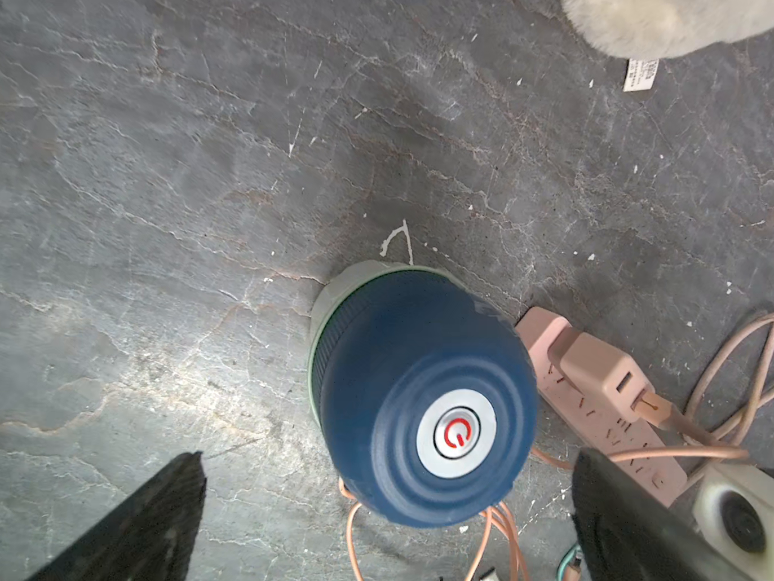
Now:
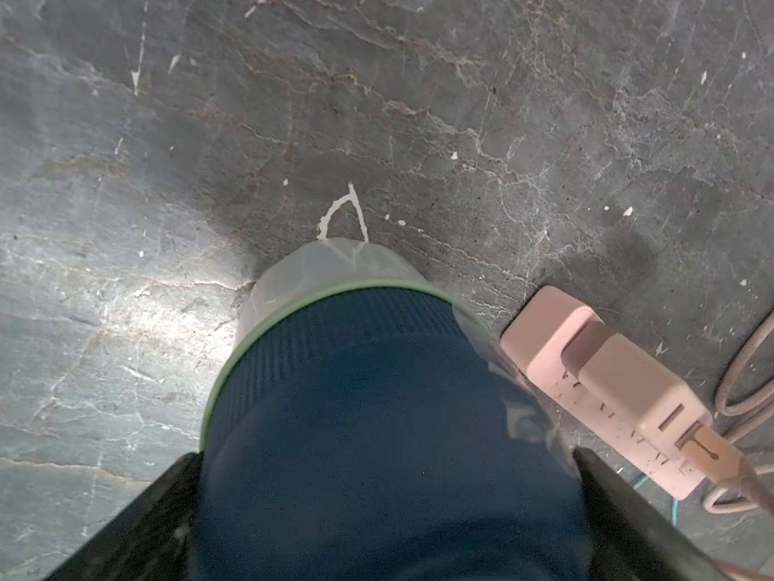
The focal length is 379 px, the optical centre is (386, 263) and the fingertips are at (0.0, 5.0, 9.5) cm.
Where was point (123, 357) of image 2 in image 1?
[246, 325]
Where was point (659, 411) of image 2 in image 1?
[614, 375]
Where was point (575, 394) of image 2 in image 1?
[558, 389]
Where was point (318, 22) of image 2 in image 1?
[394, 123]
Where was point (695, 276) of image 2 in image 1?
[649, 313]
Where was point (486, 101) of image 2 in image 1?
[491, 174]
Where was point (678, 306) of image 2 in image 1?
[638, 337]
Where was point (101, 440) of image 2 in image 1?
[219, 388]
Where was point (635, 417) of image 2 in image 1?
[598, 381]
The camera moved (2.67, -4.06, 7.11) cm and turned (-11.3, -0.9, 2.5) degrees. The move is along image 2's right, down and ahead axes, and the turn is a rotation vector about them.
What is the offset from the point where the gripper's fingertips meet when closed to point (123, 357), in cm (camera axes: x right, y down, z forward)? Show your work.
Same point in image 1: (246, 325)
Lens distortion: small
Corrected for the turn = (246, 325) rotated by (11.3, 0.9, -2.5) degrees = (256, 255)
Shift in x = 256 - 123 = 133 px
Pixels from centre = 256 - 386 = -130 px
Depth = (focal length · move right - pixels from centre · move ahead) / shift = (379 · 2.67 - (-130) · 7.11) / 133 = (1011.93 - (-924.3)) / 133 = 1936.23 / 133 = 14.6 cm
Right of the camera ≈ -10.2 cm
Down from the camera ≈ 3.4 cm
From the fingertips = (right, down, depth) - fingertips = (-10.2, 3.4, 14.6) - (0.0, 5.0, 9.5) = (-10.2, -1.6, 5.1) cm
Between the fingers? no
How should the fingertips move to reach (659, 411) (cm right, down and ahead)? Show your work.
Same point in image 1: (614, 375)
Lens distortion: small
Corrected for the turn = (614, 375) rotated by (11.3, 0.9, -2.5) degrees = (617, 288)
Shift in y = 288 - 411 = -123 px
Pixels from centre = 288 - 263 = 25 px
Depth = (focal length · move down - pixels from centre · move ahead) / shift = (379 · (-4.06) - 25 · 7.11) / (-123) = (-1538.74 - 177.75) / (-123) = -1716.49 / (-123) = 14.0 cm
Right of the camera ≈ 10.1 cm
Down from the camera ≈ 5.1 cm
From the fingertips = (right, down, depth) - fingertips = (10.1, 5.1, 14.0) - (0.0, 5.0, 9.5) = (10.1, 0.1, 4.5) cm
Between the fingers? no
